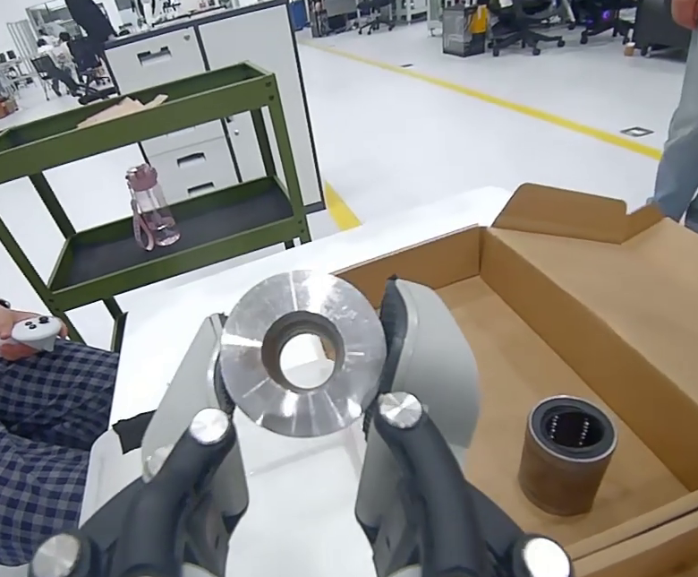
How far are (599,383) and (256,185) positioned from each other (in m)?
1.137

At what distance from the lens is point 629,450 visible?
0.320m

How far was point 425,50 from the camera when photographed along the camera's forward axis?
4.571 m

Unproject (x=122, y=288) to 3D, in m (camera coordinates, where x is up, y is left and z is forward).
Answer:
(0.003, 0.548, 0.990)

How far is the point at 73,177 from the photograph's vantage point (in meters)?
3.171

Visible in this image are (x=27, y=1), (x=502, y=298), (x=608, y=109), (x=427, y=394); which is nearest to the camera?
(x=427, y=394)

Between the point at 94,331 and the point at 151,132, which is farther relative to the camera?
the point at 94,331

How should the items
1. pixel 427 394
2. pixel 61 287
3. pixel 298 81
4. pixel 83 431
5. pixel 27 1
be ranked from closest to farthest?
1. pixel 427 394
2. pixel 83 431
3. pixel 61 287
4. pixel 298 81
5. pixel 27 1

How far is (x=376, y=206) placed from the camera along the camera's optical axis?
206.9cm

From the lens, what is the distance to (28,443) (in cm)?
57.2

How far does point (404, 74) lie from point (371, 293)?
4.038 metres

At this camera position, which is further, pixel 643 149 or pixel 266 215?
pixel 643 149

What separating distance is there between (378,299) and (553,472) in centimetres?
26.5

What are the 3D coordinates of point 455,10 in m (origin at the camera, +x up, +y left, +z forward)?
(2.603, -0.986, 4.121)

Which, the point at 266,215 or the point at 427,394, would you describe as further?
the point at 266,215

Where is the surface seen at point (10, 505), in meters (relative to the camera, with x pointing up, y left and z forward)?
(-0.260, 0.409, 0.459)

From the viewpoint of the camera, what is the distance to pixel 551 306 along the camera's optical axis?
39.9cm

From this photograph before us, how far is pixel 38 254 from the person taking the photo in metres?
2.255

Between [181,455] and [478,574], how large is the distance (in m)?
0.056

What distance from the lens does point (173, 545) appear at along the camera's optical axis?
6.4 cm

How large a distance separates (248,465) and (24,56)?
729.8 centimetres

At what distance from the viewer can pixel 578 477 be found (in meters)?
0.263

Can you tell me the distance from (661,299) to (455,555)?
438 mm
